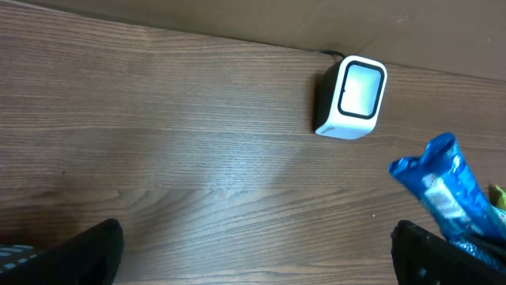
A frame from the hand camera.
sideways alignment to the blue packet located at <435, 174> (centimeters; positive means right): 15.6
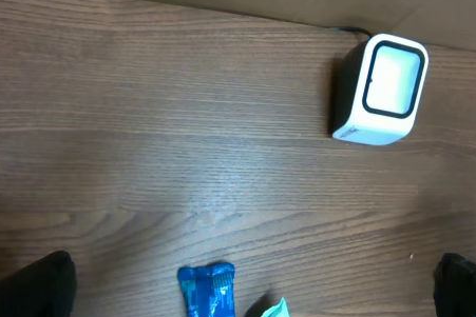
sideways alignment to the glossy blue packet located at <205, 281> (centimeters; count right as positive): -5.0
